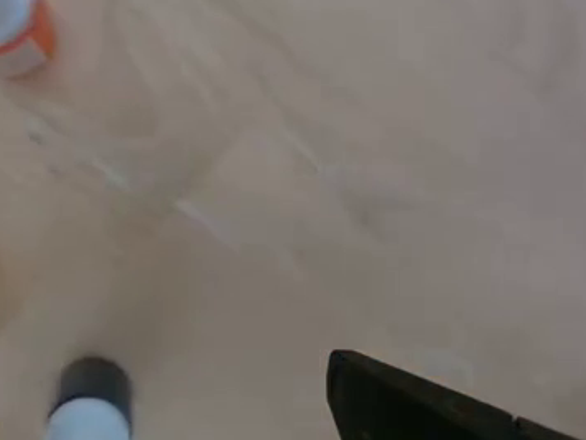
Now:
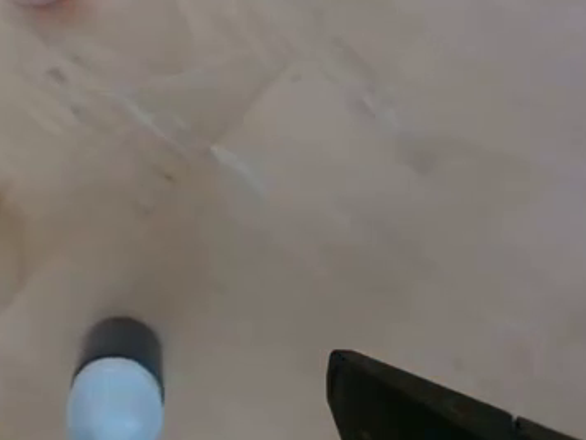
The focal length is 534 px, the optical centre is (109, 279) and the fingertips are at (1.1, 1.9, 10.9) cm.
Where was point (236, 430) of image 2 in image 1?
out of view
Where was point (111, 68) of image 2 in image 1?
[83, 133]
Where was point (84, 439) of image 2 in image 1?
out of view
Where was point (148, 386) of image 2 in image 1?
[118, 424]
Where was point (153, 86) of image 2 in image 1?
[123, 148]
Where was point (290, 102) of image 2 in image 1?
[248, 164]
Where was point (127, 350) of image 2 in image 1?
[99, 390]
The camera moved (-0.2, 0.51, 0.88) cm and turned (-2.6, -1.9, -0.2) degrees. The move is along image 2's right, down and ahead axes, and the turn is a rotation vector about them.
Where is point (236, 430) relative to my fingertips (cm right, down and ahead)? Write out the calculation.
Same point in image 1: out of view, so can't triangulate
Estimated depth ~ 13.0 cm
Right of the camera = (x - centre x) * depth / focal length = (236 - 109) * 13.0 / 534 = 3.1 cm
Down from the camera = (y - centre y) * depth / focal length = (430 - 279) * 13.0 / 534 = 3.7 cm
From the fingertips = (right, down, depth) - fingertips = (3.1, 3.7, 13.0) - (1.1, 1.9, 10.9) = (2.0, 1.8, 2.1) cm
If I closed now, would that point be between the fingertips? no
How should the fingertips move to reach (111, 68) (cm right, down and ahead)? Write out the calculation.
Same point in image 1: (83, 133)
Lens distortion: small
Corrected for the turn = (83, 133) rotated by (2.6, 1.9, 0.2) degrees = (101, 107)
Parallax in y = 107 - 68 = 39 px
Pixels from centre = 107 - 279 = -172 px
Depth = (focal length * move down - pixels from centre * move ahead) / parallax = (534 * 0.51 - (-172) * 0.88) / 39 = (272.34 - (-151.36)) / 39 = 423.7 / 39 = 10.9 cm
Right of the camera = (x - centre x) * depth / focal length = (111 - 109) * 10.9 / 534 = 0.0 cm
Down from the camera = (y - centre y) * depth / focal length = (68 - 279) * 10.9 / 534 = -4.3 cm
From the fingertips = (right, down, depth) - fingertips = (0.0, -4.3, 10.9) - (1.1, 1.9, 10.9) = (-1.1, -6.2, 0.0) cm
If I closed now, would that point be between the fingertips? no
